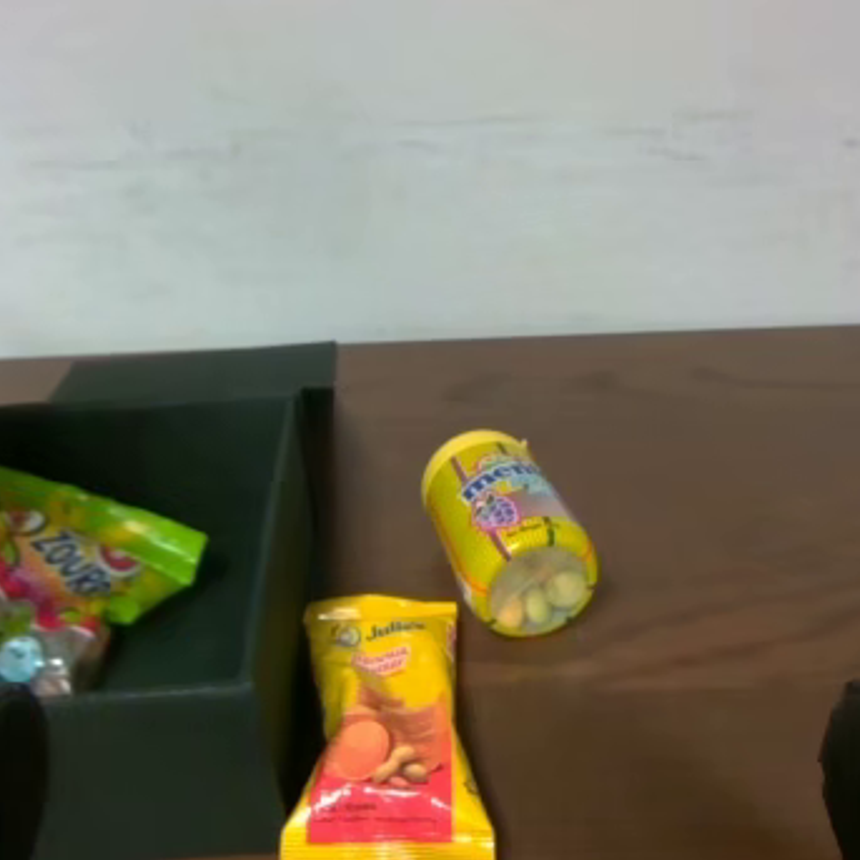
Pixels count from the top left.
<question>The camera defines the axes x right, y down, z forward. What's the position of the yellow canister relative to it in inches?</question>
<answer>(1.4, 1.4, 12.3)</answer>
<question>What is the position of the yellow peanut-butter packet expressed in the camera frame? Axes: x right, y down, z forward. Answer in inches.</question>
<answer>(-0.4, 4.5, 9.8)</answer>
